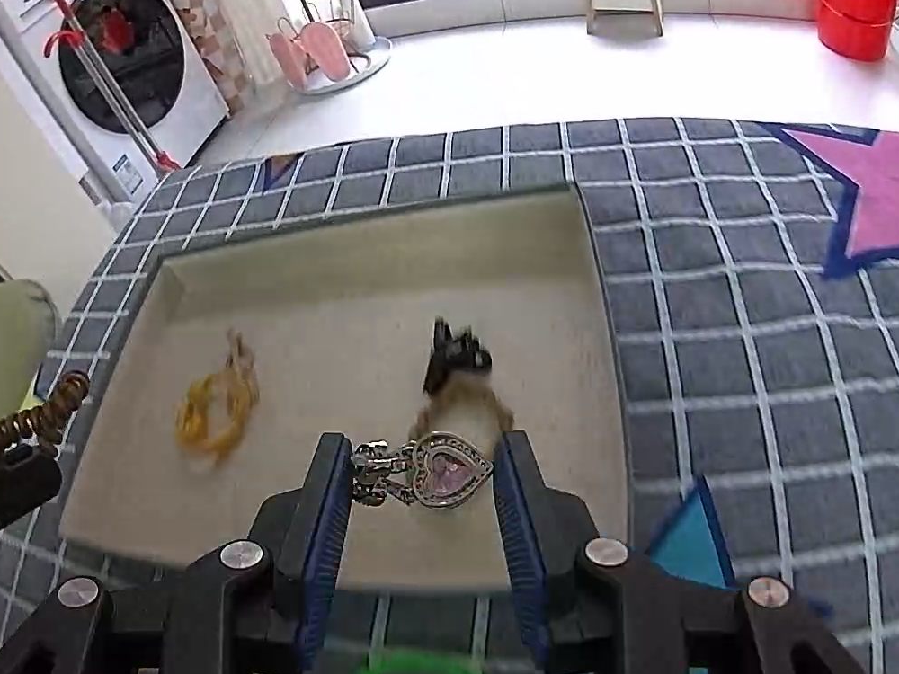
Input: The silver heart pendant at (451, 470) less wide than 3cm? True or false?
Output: True
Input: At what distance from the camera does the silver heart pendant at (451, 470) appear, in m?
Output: The silver heart pendant at (451, 470) sits about 0.127m away.
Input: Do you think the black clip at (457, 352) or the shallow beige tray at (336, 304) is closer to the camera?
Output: That would be the black clip.
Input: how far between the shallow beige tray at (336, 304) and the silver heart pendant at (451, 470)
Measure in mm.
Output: Approximately 213mm.
